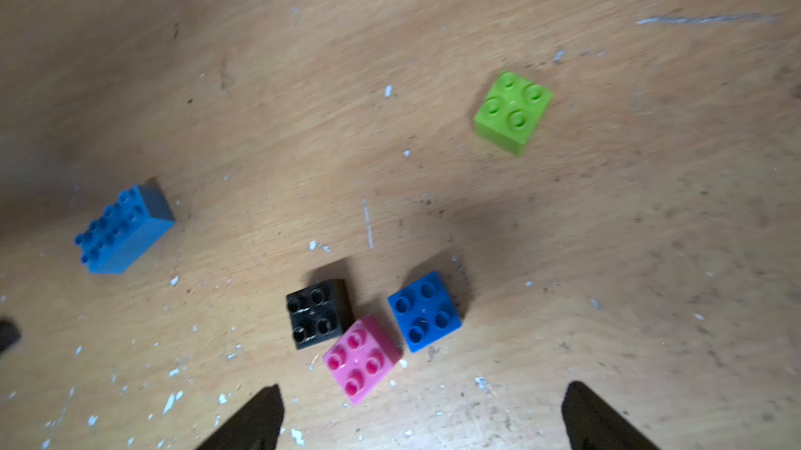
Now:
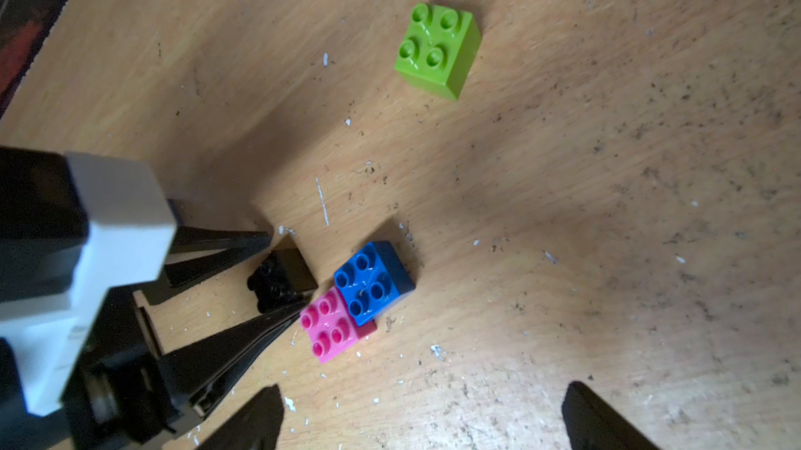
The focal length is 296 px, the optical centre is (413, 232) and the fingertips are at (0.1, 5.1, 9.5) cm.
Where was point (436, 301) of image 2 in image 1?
[485, 334]
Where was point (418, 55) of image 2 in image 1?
[500, 113]
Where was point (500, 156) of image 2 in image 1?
[556, 211]
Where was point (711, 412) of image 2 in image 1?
[720, 443]
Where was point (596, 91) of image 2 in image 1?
[638, 174]
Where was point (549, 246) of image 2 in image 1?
[595, 294]
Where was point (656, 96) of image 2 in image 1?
[683, 188]
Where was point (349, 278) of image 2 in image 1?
[410, 304]
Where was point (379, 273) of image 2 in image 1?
[442, 303]
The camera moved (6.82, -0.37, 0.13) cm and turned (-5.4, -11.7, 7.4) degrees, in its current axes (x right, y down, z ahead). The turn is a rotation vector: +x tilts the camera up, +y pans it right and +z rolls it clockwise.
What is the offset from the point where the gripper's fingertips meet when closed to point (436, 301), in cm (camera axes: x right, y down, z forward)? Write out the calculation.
Match in image 1: (485, 334)
Lens distortion: small
With the camera's turn undone = (485, 334) rotated by (5.4, 11.7, -7.4) degrees = (562, 296)
Disparity in x = 562 - 436 = 126 px
Pixels from centre = 562 - 413 = 149 px
Depth = (focal length * move right - pixels from centre * move ahead) / disparity = (296 * 6.82 - 149 * 0.13) / 126 = (2018.72 - 19.37) / 126 = 1999.35 / 126 = 15.9 cm
Right of the camera: about 1.2 cm
Down from the camera: about 3.4 cm
Offset = (right, down, depth) - fingertips = (1.2, 3.4, 15.9) - (0.1, 5.1, 9.5) = (1.1, -1.7, 6.4) cm
Between the fingers? no
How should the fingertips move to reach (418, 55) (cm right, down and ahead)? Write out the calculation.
Match in image 1: (500, 113)
Lens distortion: small
With the camera's turn undone = (500, 113) rotated by (5.4, 11.7, -7.4) degrees = (556, 51)
Disparity in x = 556 - 418 = 138 px
Pixels from centre = 556 - 413 = 143 px
Depth = (focal length * move right - pixels from centre * move ahead) / disparity = (296 * 6.82 - 143 * 0.13) / 138 = (2018.72 - 18.59) / 138 = 2000.13 / 138 = 14.5 cm
Right of the camera: about 0.3 cm
Down from the camera: about -8.1 cm
Offset = (right, down, depth) - fingertips = (0.3, -8.1, 14.5) - (0.1, 5.1, 9.5) = (0.2, -13.2, 5.0) cm
Between the fingers? no
